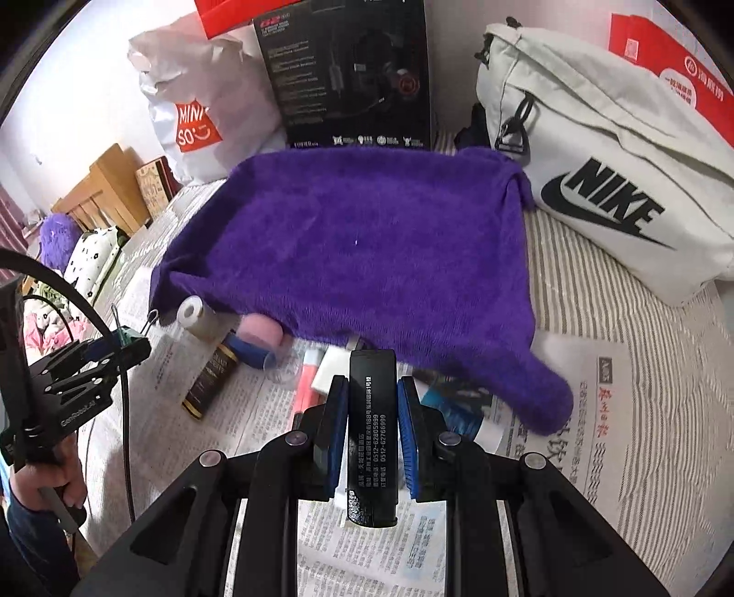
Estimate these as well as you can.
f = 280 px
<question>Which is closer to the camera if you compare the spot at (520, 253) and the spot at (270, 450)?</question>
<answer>the spot at (270, 450)</answer>
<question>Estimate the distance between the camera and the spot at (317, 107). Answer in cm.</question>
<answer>30 centimeters</answer>
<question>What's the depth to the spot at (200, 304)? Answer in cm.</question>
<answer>20 centimeters</answer>
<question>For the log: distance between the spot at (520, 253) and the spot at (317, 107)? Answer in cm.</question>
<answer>31 centimeters</answer>
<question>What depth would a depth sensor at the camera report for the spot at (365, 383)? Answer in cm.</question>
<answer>12 centimeters</answer>
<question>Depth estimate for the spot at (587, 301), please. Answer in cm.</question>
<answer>19 centimeters</answer>
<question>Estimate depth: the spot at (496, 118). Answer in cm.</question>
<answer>21 centimeters</answer>
